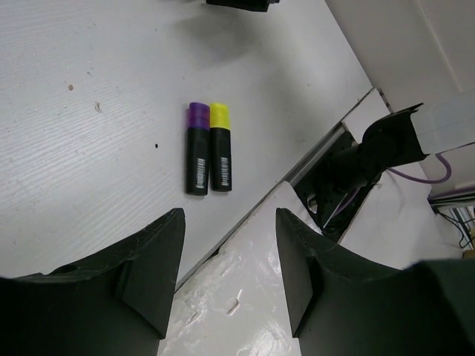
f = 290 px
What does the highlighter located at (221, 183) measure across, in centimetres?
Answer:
2.3
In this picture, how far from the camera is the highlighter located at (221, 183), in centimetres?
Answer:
32.6
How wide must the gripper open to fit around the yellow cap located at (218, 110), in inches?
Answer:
0.9
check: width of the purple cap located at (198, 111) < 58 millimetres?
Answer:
yes
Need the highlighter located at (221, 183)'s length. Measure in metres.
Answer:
0.105
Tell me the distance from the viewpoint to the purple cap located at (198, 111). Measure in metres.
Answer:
0.325
